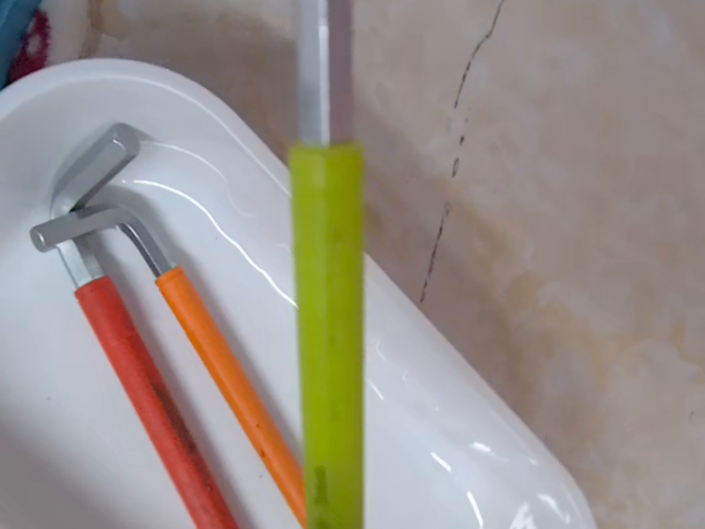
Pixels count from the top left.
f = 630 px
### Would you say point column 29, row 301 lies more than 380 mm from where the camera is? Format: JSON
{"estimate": false}

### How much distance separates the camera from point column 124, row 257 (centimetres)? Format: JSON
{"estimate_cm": 24.2}

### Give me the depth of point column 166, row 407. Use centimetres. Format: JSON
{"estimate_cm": 22.9}

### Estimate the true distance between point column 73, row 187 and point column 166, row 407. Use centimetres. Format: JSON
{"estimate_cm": 8.0}

